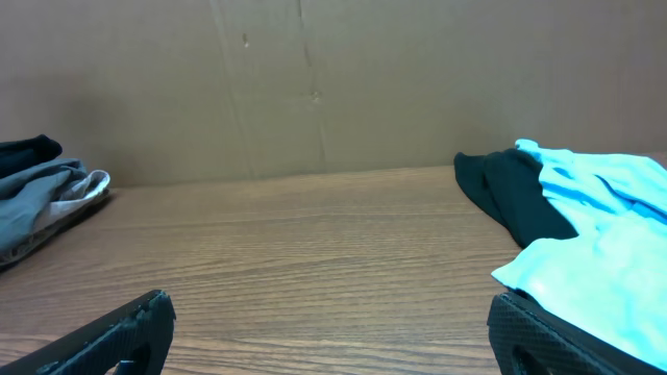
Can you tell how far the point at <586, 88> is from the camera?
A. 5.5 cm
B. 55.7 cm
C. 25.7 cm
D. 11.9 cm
B
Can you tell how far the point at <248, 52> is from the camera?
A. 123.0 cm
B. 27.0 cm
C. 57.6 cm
C
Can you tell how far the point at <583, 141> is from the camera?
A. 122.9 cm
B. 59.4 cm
B
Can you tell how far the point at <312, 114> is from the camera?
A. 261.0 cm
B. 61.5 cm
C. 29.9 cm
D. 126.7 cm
B
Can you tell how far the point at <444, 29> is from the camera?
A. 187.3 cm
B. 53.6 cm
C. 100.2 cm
B
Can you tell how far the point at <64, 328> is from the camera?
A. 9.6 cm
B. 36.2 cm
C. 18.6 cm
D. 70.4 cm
B
